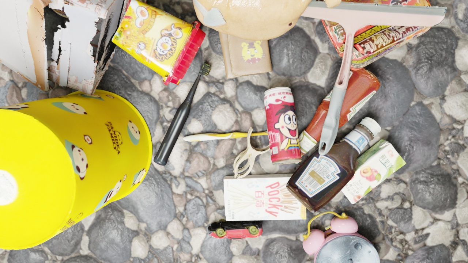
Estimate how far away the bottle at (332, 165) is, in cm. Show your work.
Endpoints: (376, 121), (298, 200)
Actual size ≈ 19.9 cm
Apparent size = √((376 - 298)² + (200 - 121)²) = 111 px
Focal length ≈ 340 px
Distance from the camera = focal length × actual size / apparent size = 340 × 19.9 / 111 = 61.0 cm
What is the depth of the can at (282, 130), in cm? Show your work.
Endpoints: (277, 87), (286, 164)
Actual size ≈ 13.8 cm
Apparent size = √((286 - 277)² + (164 - 87)²) = 78 px
Distance from the camera = focal length × actual size / apparent size = 340 × 13.8 / 78 = 60.2 cm
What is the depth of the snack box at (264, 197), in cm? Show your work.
Endpoints: (224, 209), (305, 207)
Actual size ≈ 15.7 cm
Apparent size = √((305 - 224)² + (209 - 207)²) = 81 px
Distance from the camera = focal length × actual size / apparent size = 340 × 15.7 / 81 = 65.9 cm
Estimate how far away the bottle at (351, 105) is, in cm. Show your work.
Endpoints: (375, 75), (300, 150)
Actual size ≈ 19.3 cm
Apparent size = √((375 - 300)² + (150 - 75)²) = 106 px
Distance from the camera = focal length × actual size / apparent size = 340 × 19.3 / 106 = 61.9 cm
